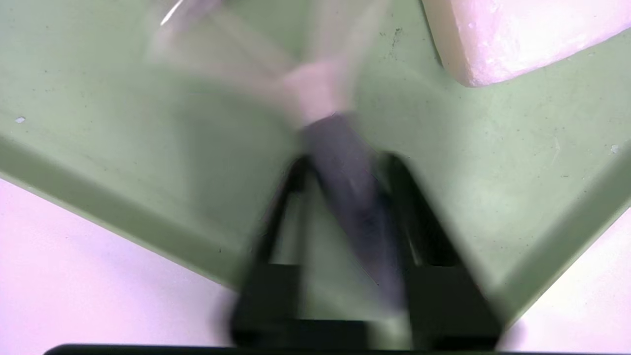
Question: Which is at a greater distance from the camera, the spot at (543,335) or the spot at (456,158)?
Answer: the spot at (543,335)

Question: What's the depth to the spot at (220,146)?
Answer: 12.1 centimeters

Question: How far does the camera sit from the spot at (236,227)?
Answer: 13.2 centimeters

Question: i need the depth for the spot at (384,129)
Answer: 12.1 centimeters

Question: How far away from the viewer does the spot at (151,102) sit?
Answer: 11.5 centimeters

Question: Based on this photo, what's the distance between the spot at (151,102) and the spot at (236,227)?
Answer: 5.7 centimeters

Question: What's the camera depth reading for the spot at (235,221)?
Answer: 13.2 centimeters

